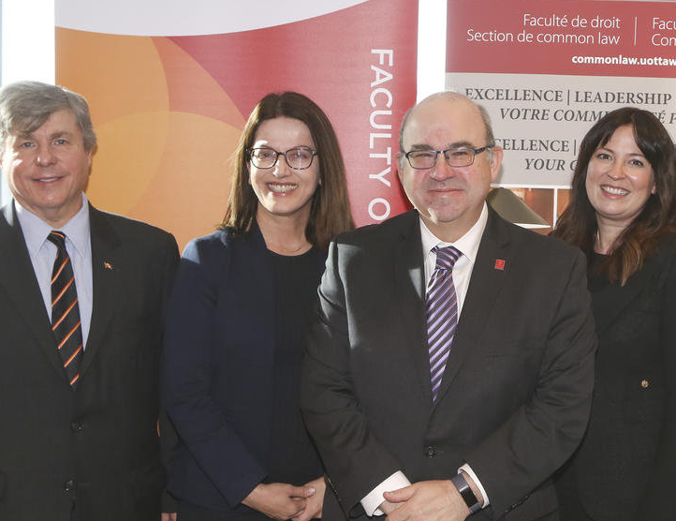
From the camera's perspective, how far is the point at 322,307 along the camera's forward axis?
2.05m

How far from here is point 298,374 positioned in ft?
7.47

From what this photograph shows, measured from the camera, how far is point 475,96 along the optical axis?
131 inches

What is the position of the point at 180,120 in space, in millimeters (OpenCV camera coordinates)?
(-621, -556, 3217)

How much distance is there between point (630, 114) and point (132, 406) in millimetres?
1656

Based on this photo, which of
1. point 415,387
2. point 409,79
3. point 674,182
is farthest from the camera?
point 409,79

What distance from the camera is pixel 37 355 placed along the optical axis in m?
2.18

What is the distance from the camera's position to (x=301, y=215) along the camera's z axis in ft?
7.87

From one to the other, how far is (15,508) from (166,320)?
2.03ft

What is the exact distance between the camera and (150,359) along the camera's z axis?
238 centimetres

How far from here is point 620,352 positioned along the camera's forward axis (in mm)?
2111

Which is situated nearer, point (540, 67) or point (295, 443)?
point (295, 443)

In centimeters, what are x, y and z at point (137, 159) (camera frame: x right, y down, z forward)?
(-79, -40, 324)

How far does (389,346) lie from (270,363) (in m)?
0.47

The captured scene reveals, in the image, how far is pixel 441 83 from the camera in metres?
3.63

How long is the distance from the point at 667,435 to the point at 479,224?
76 cm

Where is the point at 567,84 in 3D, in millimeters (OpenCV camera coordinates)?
(978, -747, 3300)

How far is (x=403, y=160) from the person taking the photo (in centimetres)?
208

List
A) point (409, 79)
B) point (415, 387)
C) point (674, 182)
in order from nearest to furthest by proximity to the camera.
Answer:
1. point (415, 387)
2. point (674, 182)
3. point (409, 79)

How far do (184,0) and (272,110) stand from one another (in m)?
1.12

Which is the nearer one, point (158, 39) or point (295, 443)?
point (295, 443)

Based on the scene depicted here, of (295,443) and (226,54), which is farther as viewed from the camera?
(226,54)

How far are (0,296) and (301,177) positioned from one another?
2.83 ft
